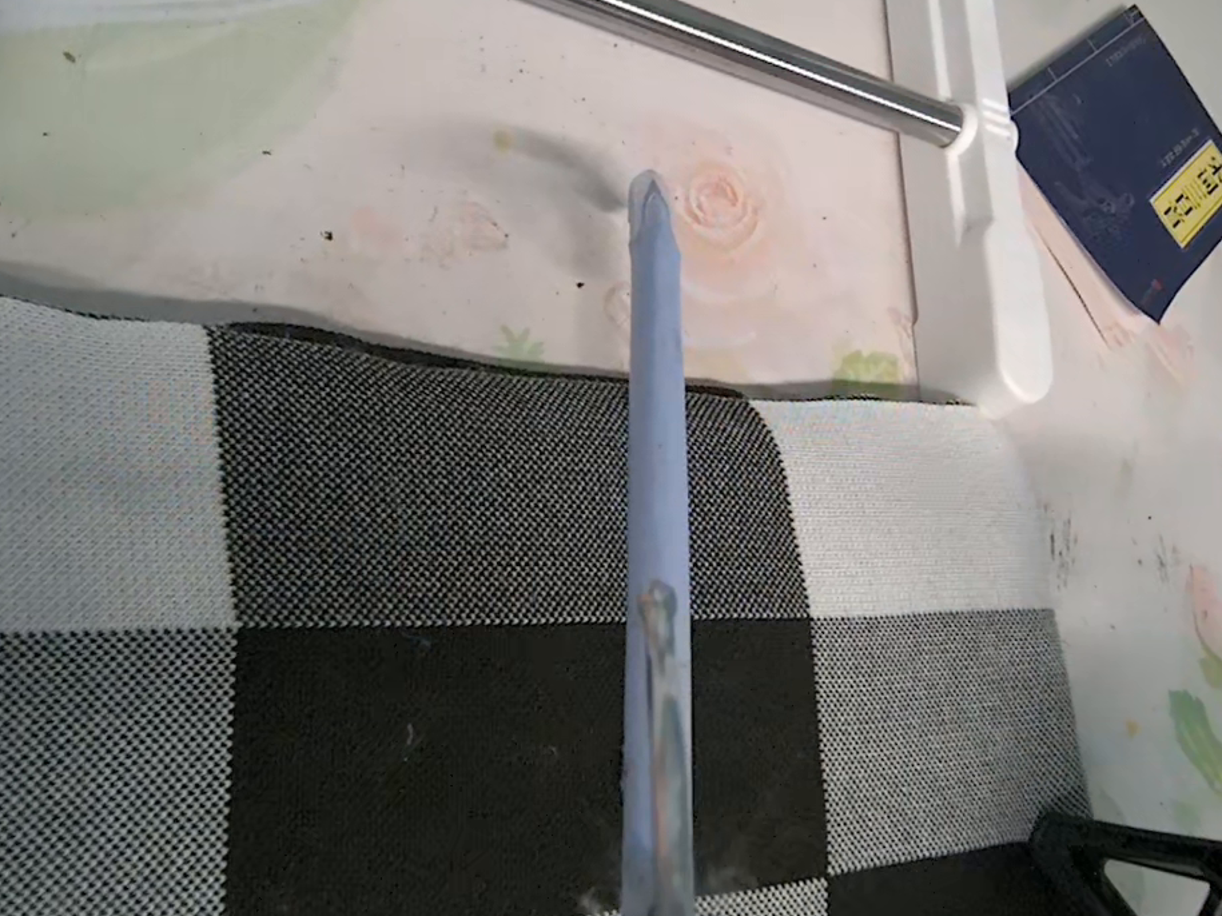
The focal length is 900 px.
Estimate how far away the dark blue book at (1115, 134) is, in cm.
48.2
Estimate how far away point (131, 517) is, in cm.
21.7
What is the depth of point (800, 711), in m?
0.289
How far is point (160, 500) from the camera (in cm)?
22.1
